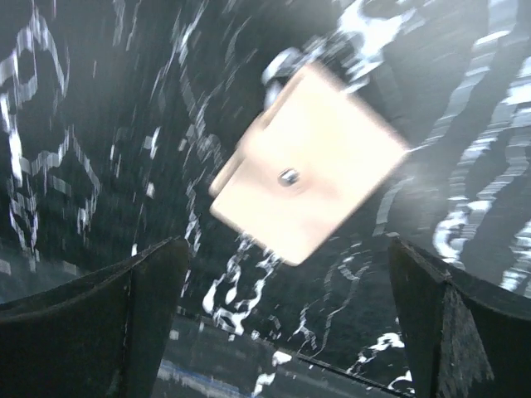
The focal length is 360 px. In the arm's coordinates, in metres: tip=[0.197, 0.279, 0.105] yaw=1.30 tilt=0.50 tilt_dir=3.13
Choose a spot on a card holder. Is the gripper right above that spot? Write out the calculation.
Card holder: pixel (319, 151)
Where the gripper would land: (306, 184)
Gap right in the picture ≈ 0.007 m
Gap up in the picture ≈ 0.022 m
Picture right, in the arm's axes = (cos(yaw), sin(yaw)) = (cos(1.30), sin(1.30)) = (0.267, 0.964)
Picture up, in the arm's axes = (-sin(yaw), cos(yaw)) = (-0.964, 0.267)
Move = gap right × picture right + gap up × picture up = 0.007 × (0.267, 0.964) + 0.022 × (-0.964, 0.267) = (-0.019, 0.013) m
New position = tip + move = (0.197, 0.279) + (-0.019, 0.013) = (0.178, 0.292) m
Length of the move = √((-0.019)² + 0.013²) = 0.023 m
Lined up (within 0.02 m)? 0.023 ≥ 0.02, so no
